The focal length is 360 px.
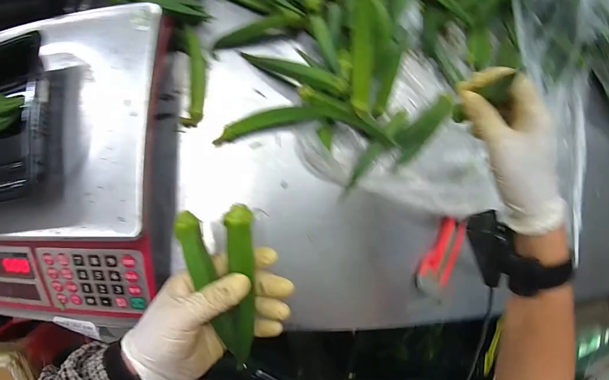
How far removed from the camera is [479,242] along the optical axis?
0.29 meters

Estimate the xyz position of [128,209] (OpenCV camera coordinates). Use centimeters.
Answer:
(-14.2, 1.4, 26.3)

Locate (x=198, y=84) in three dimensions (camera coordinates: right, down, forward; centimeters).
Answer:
(-11.5, -11.9, 37.2)

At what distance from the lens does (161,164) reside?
375 millimetres

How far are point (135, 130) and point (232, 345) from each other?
0.626ft

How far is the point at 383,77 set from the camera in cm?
39.2

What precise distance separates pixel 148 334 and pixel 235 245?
0.09 metres

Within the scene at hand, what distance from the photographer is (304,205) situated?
392 millimetres

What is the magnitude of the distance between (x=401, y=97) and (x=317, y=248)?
211mm

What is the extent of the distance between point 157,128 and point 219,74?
9.6 cm

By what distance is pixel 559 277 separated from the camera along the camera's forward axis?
8.68 inches

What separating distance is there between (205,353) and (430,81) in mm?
410

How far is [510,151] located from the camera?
0.22 m

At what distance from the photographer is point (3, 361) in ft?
1.74

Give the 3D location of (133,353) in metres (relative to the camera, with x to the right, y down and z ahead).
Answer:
(-0.122, 0.114, 0.212)

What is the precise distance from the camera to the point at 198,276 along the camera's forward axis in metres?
0.24

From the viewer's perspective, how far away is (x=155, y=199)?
1.198ft

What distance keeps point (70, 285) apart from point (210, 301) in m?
0.19
